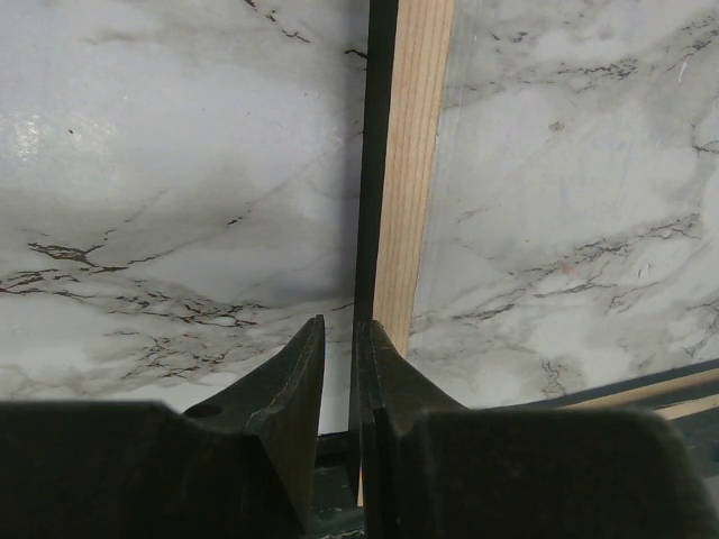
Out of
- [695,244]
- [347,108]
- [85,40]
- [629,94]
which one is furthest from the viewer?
[695,244]

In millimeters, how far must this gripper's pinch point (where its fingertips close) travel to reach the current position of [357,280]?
22

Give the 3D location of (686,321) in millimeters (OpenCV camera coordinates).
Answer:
(187, 27, 251)

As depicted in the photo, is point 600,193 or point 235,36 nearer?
point 235,36

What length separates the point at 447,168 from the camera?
0.490 ft

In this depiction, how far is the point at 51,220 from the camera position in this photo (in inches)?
4.78

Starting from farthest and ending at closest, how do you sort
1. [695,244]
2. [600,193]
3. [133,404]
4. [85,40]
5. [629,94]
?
1. [695,244]
2. [600,193]
3. [629,94]
4. [85,40]
5. [133,404]

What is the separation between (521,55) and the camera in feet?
0.44

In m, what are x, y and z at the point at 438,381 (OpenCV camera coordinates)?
(0.037, 0.051, 0.212)

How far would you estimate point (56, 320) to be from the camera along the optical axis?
0.14m

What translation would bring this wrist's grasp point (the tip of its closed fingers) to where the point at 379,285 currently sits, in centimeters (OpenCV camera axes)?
(1.2, -1.5, 0.4)

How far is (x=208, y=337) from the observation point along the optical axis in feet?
0.52

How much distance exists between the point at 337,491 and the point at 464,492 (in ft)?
0.77

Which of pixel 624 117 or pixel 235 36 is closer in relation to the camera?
pixel 235 36

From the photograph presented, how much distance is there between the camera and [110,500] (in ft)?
0.10

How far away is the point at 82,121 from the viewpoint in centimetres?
11.1

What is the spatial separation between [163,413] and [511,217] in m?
0.16

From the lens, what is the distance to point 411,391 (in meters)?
0.08

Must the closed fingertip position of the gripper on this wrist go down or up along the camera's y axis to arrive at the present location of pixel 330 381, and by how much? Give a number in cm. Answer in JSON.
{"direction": "down", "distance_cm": 2.7}

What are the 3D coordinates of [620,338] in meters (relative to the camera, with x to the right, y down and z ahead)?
(0.142, 0.035, 0.240)

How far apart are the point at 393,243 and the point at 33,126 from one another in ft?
0.34

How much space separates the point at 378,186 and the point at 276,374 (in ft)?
0.23

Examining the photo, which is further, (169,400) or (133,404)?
(169,400)

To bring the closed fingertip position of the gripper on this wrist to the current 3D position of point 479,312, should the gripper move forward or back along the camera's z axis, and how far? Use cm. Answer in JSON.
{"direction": "forward", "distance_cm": 4.4}

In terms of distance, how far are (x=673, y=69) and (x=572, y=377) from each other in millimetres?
161

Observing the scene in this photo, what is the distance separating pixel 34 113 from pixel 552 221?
0.17 metres

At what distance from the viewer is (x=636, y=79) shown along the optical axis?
0.15 metres
